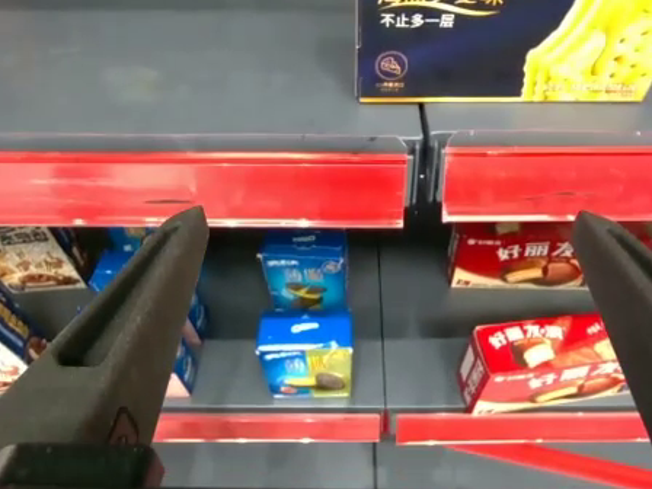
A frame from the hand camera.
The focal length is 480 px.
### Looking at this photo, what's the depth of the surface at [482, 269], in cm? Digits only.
65.6

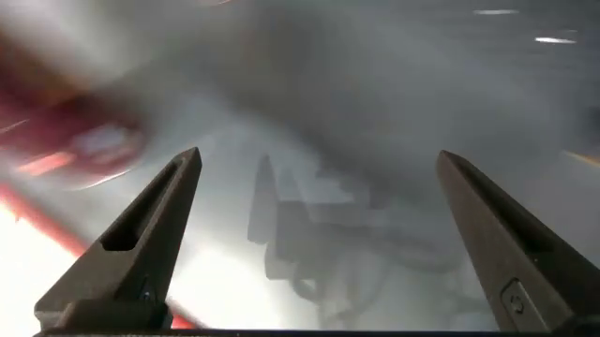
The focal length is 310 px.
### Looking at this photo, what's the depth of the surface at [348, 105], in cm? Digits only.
27.5

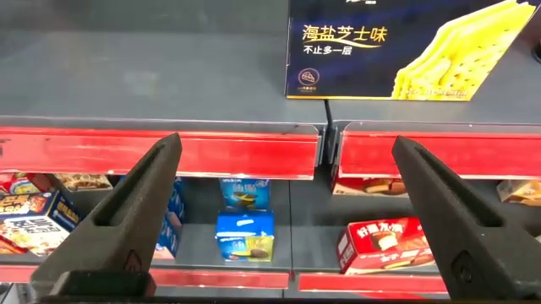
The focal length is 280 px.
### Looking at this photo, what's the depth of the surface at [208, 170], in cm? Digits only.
24.2

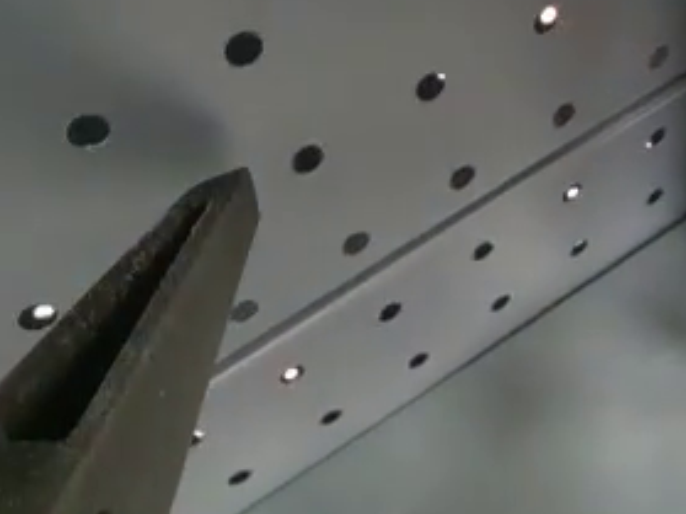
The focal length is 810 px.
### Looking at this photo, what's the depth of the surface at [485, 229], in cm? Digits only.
17.9

